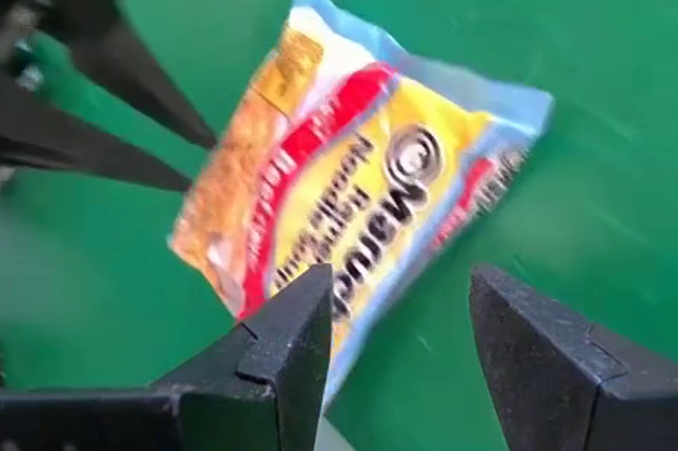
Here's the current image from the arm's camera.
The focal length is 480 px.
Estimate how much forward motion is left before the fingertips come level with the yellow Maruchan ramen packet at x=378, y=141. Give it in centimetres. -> approx. 7.7 cm
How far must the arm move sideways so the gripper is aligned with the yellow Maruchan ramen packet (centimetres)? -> left by 0.7 cm
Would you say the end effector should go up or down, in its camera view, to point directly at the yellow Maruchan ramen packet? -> up
